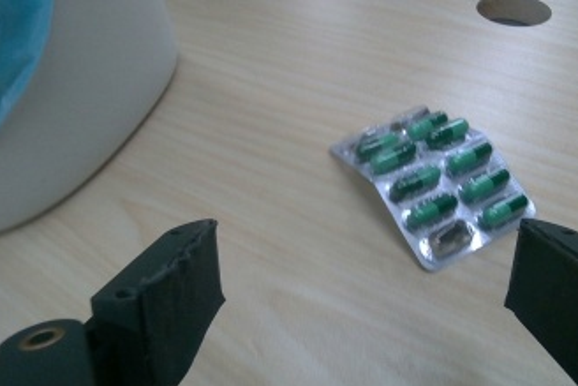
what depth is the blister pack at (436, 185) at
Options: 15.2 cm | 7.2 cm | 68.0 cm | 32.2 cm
15.2 cm
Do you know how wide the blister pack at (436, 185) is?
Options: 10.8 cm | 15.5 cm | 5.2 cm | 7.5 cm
5.2 cm
